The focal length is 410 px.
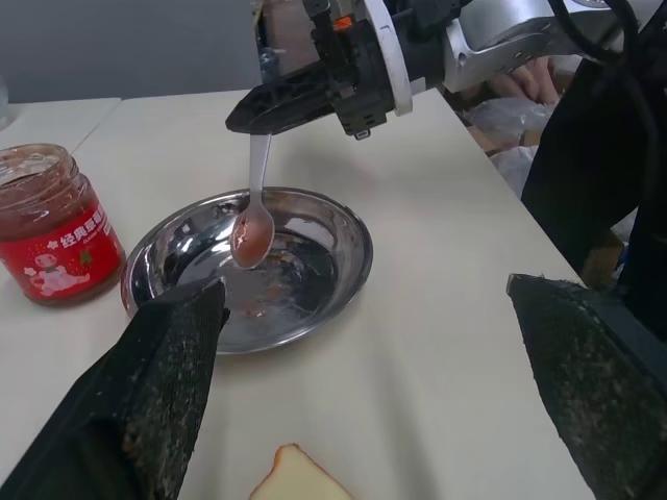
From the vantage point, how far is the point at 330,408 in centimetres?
18.2

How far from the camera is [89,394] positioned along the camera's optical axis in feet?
0.191

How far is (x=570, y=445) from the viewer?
0.077m

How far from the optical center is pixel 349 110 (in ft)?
0.788

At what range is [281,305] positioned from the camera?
229 millimetres

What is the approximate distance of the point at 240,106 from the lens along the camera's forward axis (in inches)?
9.98

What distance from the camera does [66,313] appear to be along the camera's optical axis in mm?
237

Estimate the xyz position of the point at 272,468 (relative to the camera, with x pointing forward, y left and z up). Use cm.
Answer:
(15.4, 2.3, -8.0)

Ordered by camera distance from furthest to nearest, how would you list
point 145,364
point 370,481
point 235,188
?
point 235,188 → point 370,481 → point 145,364

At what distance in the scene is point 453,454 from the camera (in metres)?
0.164

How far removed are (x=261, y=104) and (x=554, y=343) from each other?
21.8cm

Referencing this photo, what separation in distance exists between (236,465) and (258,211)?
0.471 ft

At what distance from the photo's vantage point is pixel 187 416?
0.243 ft

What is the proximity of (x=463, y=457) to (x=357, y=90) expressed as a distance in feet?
0.630

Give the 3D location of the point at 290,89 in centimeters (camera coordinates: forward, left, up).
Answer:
(24.6, 2.6, 9.9)

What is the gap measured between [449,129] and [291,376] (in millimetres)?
312

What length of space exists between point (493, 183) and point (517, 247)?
80 mm

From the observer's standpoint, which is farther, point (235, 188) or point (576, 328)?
point (235, 188)

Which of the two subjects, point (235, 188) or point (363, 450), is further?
point (235, 188)

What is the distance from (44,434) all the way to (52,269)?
7.82 inches

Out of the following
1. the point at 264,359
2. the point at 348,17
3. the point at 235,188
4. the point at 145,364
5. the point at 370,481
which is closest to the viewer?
the point at 145,364

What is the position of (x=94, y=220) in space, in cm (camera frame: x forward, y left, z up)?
(23.0, 13.4, 2.0)

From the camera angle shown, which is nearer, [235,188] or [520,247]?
[520,247]
